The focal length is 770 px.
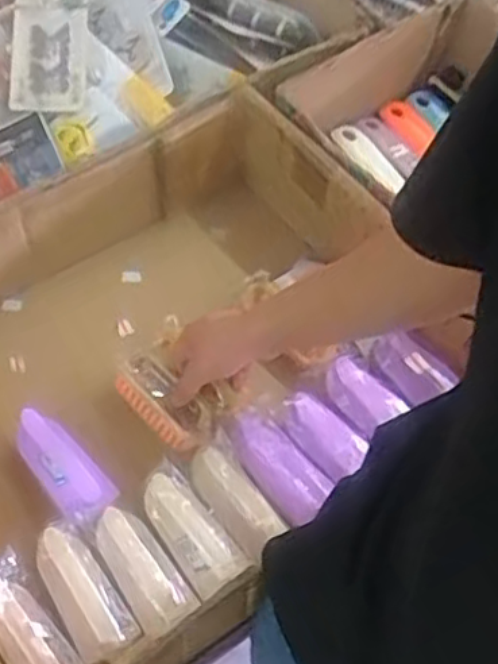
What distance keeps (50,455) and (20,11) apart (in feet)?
1.986

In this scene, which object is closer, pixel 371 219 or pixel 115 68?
pixel 371 219

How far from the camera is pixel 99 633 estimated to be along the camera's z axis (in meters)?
0.645

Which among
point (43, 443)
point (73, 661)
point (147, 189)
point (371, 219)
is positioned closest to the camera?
point (73, 661)

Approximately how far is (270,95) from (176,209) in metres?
0.174

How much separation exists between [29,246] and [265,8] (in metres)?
0.457

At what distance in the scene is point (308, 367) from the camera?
2.844 feet

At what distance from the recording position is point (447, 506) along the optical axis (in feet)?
1.564

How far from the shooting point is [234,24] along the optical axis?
1.081m

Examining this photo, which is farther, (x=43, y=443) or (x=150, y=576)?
(x=43, y=443)

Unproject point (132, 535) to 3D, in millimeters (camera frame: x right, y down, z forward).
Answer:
(-114, 199, 725)

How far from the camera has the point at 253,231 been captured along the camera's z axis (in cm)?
105.1

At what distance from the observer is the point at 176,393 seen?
799mm

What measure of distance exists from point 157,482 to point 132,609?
0.414ft

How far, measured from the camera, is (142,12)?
108.9cm

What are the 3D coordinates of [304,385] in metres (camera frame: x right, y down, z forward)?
(0.060, 0.062, 0.862)

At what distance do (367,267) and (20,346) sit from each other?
512mm

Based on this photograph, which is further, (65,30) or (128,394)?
(65,30)

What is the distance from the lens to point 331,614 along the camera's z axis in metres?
0.502

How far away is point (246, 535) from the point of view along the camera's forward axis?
0.753 meters

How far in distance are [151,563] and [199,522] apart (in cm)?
6.0

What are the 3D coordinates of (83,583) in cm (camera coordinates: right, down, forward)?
(-15.4, 23.4, 67.9)

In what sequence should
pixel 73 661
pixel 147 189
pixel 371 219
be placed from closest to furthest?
pixel 73 661
pixel 371 219
pixel 147 189
